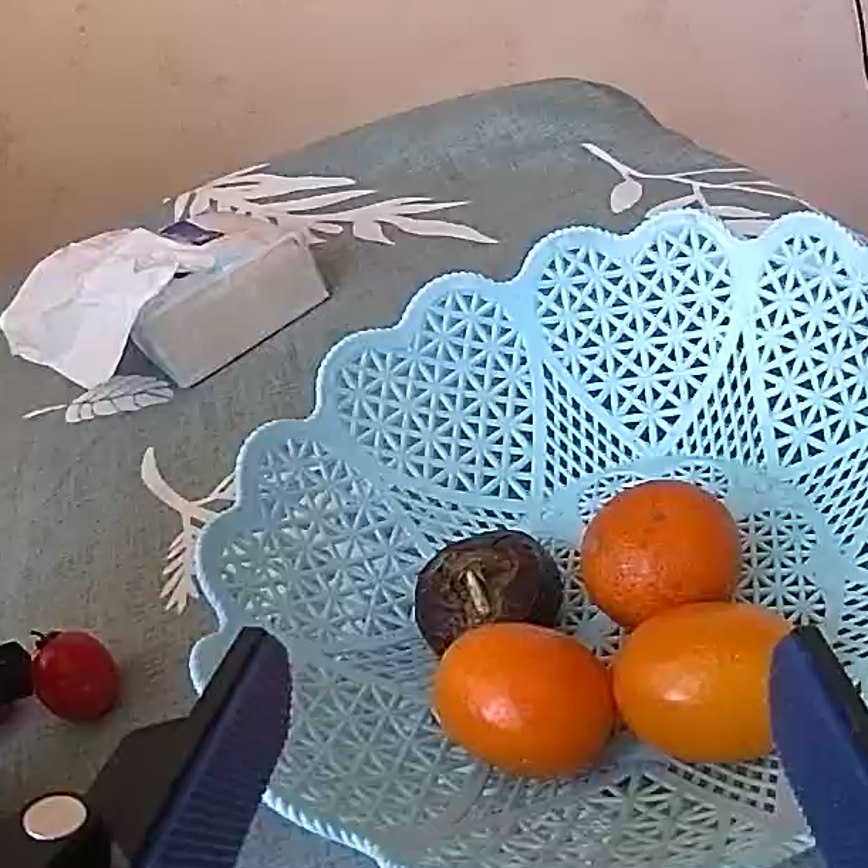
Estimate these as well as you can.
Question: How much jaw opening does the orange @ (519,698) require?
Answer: 4 cm.

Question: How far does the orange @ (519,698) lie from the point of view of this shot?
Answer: 18 cm.

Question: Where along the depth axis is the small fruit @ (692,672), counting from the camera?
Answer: 18 cm.

